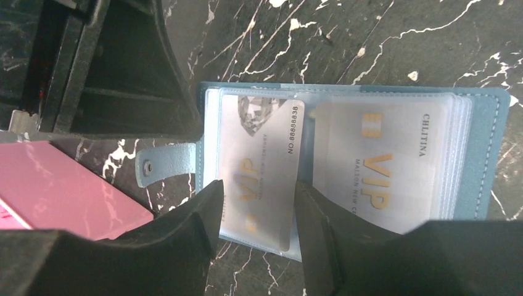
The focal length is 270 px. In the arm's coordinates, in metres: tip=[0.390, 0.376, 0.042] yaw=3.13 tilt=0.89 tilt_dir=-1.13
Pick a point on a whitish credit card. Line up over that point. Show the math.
Whitish credit card: pixel (262, 120)
Where the gripper would land: (255, 179)
Gap right in the picture ~ 0.005 m
Gap up in the picture ~ 0.034 m
Picture right, in the arm's axes = (cos(yaw), sin(yaw)) = (cos(3.13), sin(3.13)) = (-1.000, 0.012)
Picture up, in the arm's axes = (-sin(yaw), cos(yaw)) = (-0.012, -1.000)
Move = gap right * picture right + gap up * picture up = 0.005 * (-1.000, 0.012) + 0.034 * (-0.012, -1.000) = (-0.005, -0.034) m
Target = tip + move = (0.390, 0.376) + (-0.005, -0.034) = (0.385, 0.342) m
Length of the move = sqrt((-0.005)**2 + (-0.034)**2) = 0.034 m
Already lined up (within 0.02 m)? 0.034 >= 0.02, so no
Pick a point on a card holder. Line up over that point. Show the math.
Card holder: pixel (489, 98)
Where the gripper would land: (255, 179)
Gap right in the picture ~ 0.109 m
Gap up in the picture ~ 0.042 m
Picture right, in the arm's axes = (cos(yaw), sin(yaw)) = (cos(3.13), sin(3.13)) = (-1.000, 0.012)
Picture up, in the arm's axes = (-sin(yaw), cos(yaw)) = (-0.012, -1.000)
Move = gap right * picture right + gap up * picture up = 0.109 * (-1.000, 0.012) + 0.042 * (-0.012, -1.000) = (-0.110, -0.041) m
Target = tip + move = (0.390, 0.376) + (-0.110, -0.041) = (0.280, 0.335) m
Length of the move = sqrt((-0.110)**2 + (-0.041)**2) = 0.117 m
Already lined up (within 0.02 m)? 0.117 >= 0.02, so no
